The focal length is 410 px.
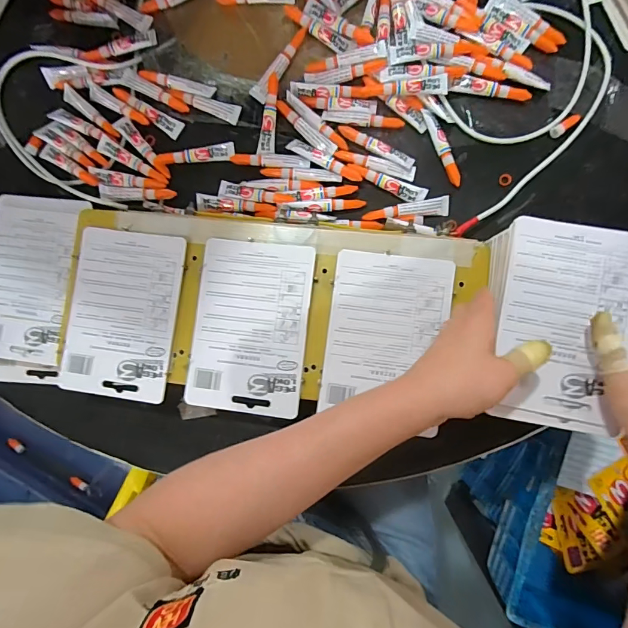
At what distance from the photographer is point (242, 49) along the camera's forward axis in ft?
1.517

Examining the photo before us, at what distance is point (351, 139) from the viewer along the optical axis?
43.8cm

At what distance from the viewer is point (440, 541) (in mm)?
1117

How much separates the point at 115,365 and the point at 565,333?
0.418 m

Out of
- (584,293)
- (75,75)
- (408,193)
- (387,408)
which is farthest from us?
(75,75)

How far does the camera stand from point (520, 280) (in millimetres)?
358

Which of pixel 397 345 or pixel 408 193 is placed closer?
pixel 397 345

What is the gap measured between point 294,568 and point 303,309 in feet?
0.723

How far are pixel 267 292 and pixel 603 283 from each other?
0.297m

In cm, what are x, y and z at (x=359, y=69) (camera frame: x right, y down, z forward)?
(4.8, -26.0, 43.7)

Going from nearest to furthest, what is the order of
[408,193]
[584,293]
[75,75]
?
1. [584,293]
2. [408,193]
3. [75,75]

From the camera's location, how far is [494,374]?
26.7 centimetres

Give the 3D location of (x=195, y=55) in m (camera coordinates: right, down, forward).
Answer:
(-0.133, -0.292, 0.463)

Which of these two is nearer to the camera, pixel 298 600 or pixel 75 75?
pixel 298 600

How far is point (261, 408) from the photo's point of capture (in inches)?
15.57

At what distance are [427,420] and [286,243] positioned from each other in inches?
8.69

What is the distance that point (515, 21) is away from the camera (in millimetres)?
433

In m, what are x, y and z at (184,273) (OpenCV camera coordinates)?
(-0.130, -0.041, 0.411)

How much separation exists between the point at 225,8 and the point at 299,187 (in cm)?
22.5

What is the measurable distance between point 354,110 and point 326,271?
184mm

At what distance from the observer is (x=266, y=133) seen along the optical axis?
1.463 ft

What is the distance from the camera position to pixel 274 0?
17.77 inches
